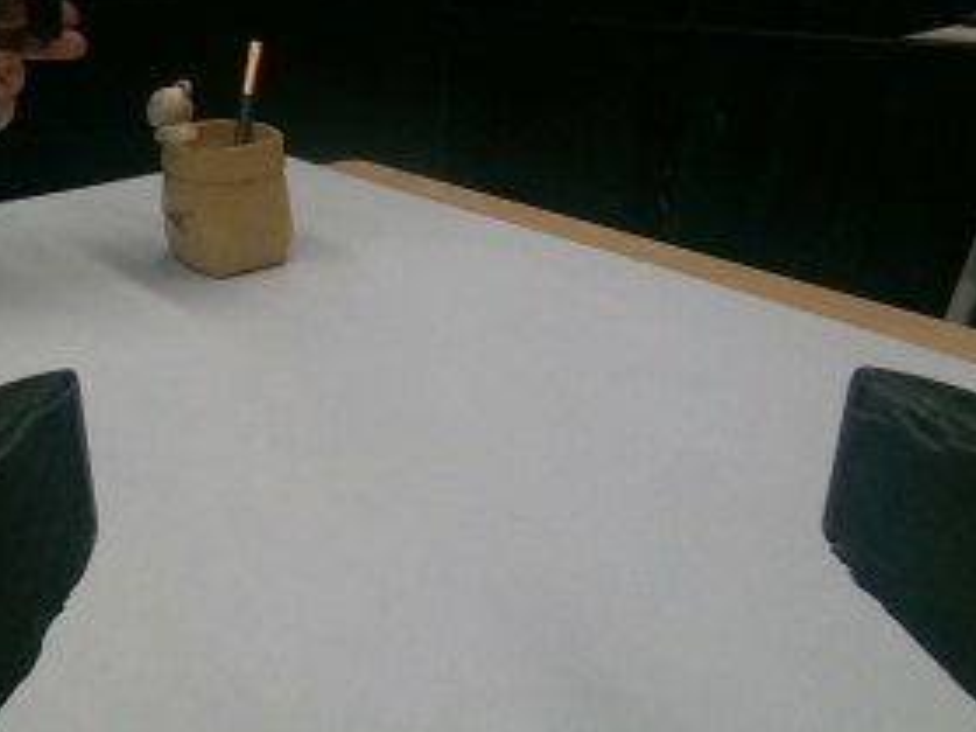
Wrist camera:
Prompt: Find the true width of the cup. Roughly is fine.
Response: 71 millimetres.

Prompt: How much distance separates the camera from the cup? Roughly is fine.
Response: 431 millimetres.

